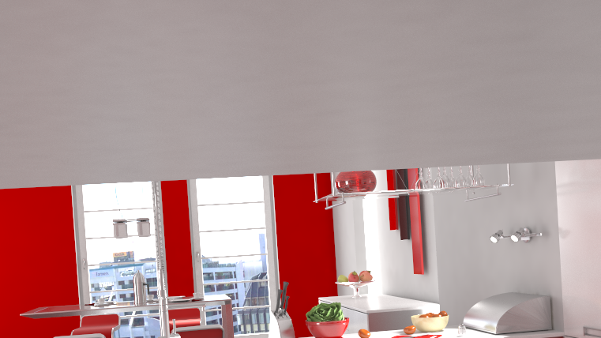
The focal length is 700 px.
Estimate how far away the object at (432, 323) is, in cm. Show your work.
Edges: (411, 320), (448, 318)
True size ≈ 20.5 cm
Size in the image = √((448 − 411)² + (320 − 318)²) = 37 px
Distance from the camera = focal length × true size ÷ size in the image = 700 × 20.5 ÷ 37 = 387.8 cm
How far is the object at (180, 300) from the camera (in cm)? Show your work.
Edges: (167, 300), (192, 298)
True size ≈ 21.2 cm
Size in the image = √((192 − 167)² + (300 − 298)²) = 25 px
Distance from the camera = focal length × true size ÷ size in the image = 700 × 21.2 ÷ 25 = 593.6 cm
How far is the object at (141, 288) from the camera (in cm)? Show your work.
Edges: (139, 271), (142, 305)
True size ≈ 30.0 cm
Size in the image = √((142 − 139)² + (305 − 271)²) = 34 px
Distance from the camera = focal length × true size ÷ size in the image = 700 × 30.0 ÷ 34 = 617.6 cm
